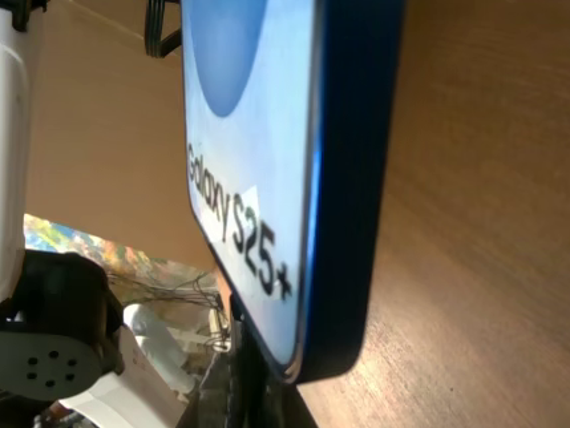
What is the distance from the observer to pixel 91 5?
27.82 inches

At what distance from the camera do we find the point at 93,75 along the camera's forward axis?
0.749 m

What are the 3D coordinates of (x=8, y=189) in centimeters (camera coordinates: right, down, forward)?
(-15.8, -1.4, 23.6)

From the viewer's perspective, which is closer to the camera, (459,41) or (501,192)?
(501,192)

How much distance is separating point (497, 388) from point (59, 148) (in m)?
0.777

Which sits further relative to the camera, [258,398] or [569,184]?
[569,184]

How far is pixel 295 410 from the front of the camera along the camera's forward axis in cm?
6.7

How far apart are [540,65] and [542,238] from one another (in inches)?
7.09

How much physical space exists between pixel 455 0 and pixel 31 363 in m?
0.626

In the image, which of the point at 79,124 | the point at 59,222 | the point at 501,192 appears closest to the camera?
the point at 501,192

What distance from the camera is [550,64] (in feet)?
1.413

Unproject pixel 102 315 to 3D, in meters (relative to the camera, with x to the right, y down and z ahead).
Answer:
(-0.137, 0.076, 0.314)

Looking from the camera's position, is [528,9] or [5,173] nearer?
[5,173]

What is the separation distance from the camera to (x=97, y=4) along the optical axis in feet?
2.328

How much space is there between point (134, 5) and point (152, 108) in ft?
0.575

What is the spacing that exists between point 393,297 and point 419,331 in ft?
0.178

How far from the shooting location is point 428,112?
554mm

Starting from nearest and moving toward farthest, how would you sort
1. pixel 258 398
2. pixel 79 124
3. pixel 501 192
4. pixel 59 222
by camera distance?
pixel 258 398
pixel 501 192
pixel 79 124
pixel 59 222

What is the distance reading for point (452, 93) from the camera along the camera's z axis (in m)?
0.529

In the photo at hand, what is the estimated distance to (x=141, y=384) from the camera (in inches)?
13.78

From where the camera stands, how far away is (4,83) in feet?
0.688

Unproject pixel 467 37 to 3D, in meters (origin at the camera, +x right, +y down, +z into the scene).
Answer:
(0.220, -0.214, 0.539)

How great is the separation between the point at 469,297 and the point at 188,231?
64.6cm
